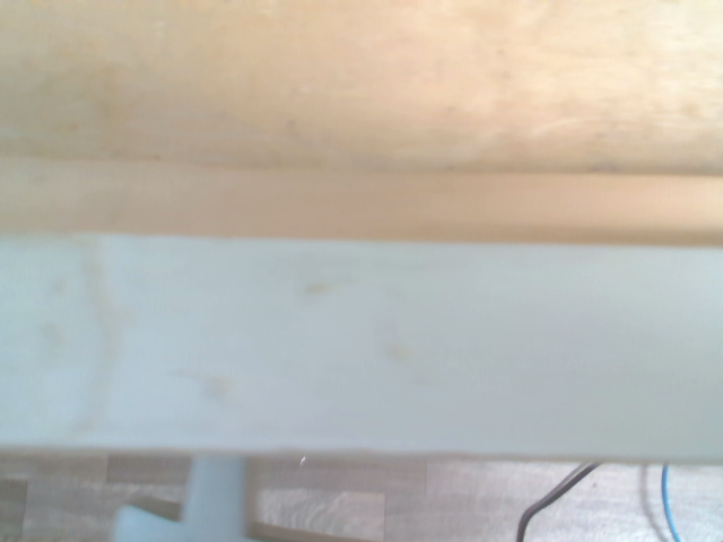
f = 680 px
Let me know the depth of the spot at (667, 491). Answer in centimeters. 84.8 centimeters.
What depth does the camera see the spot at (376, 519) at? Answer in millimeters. About 846 millimeters.
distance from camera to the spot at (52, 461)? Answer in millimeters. Estimated at 858 millimeters.
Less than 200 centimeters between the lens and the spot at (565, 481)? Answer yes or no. yes
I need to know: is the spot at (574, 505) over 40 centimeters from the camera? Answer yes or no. yes
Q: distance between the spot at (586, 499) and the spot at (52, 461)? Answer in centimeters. The distance is about 66.2 centimeters.
